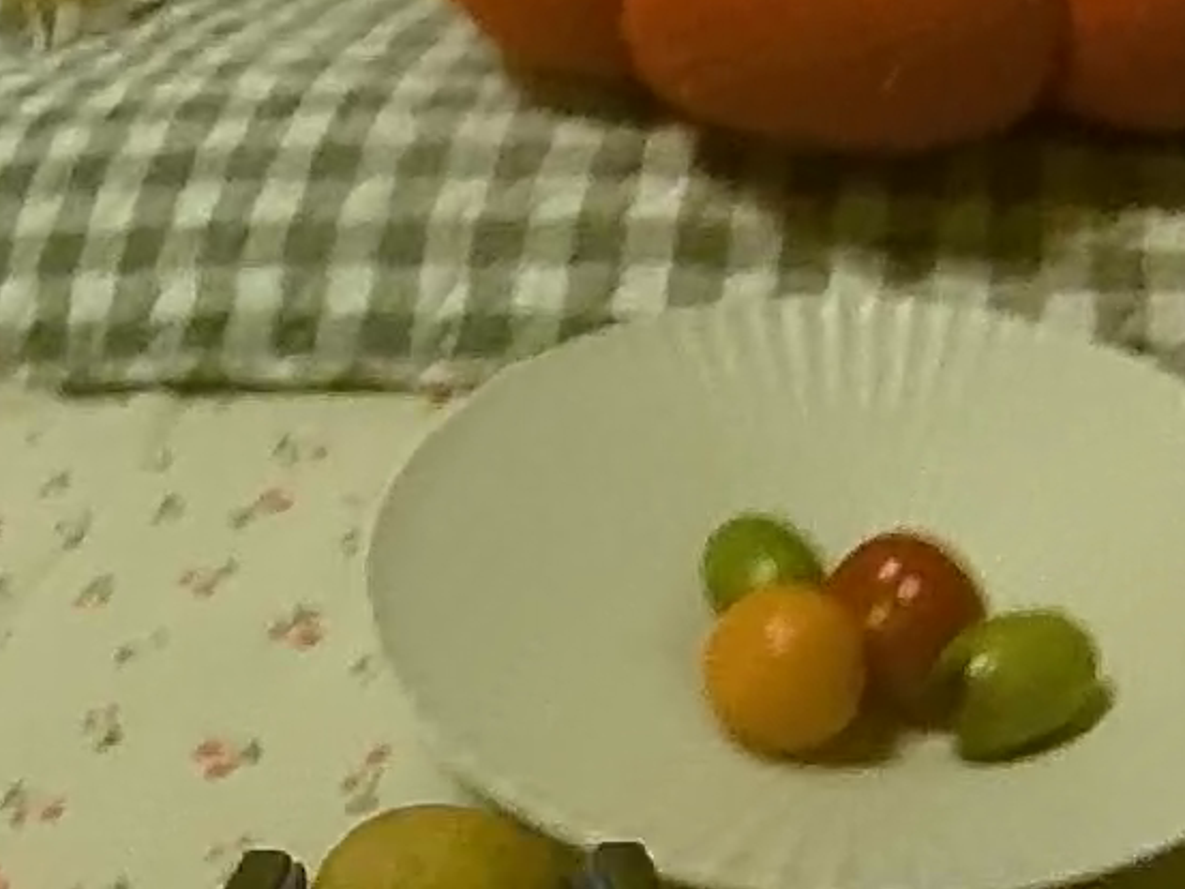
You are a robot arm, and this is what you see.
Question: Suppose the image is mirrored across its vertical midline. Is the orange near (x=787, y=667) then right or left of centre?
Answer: Left.

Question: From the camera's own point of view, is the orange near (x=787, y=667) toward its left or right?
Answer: Right.

